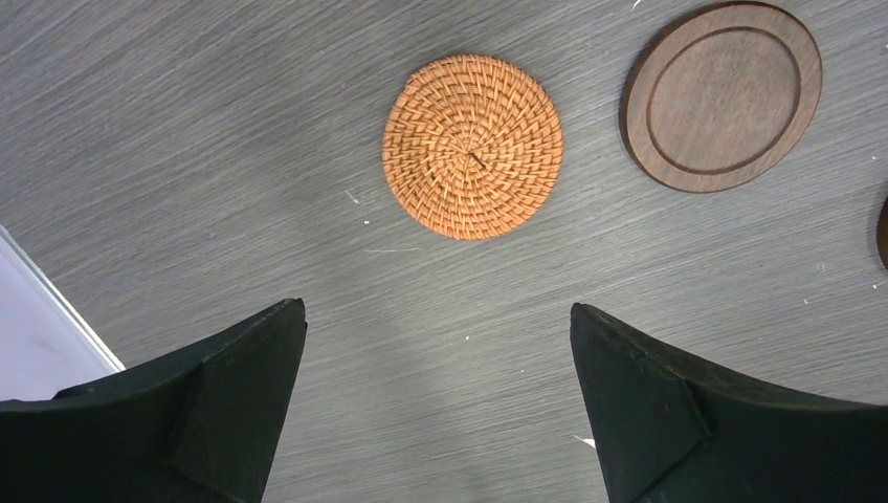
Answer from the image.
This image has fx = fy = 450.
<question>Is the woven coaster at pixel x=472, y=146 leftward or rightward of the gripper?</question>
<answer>Right.</answer>
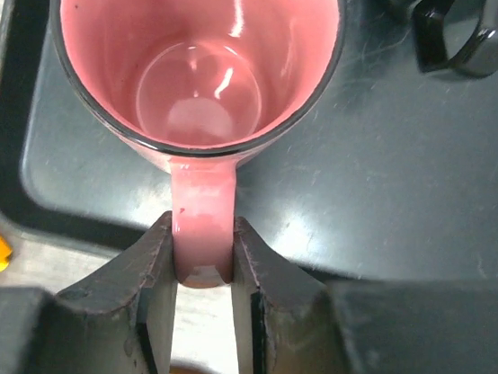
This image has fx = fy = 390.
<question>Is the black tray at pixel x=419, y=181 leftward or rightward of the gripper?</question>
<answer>Right.</answer>
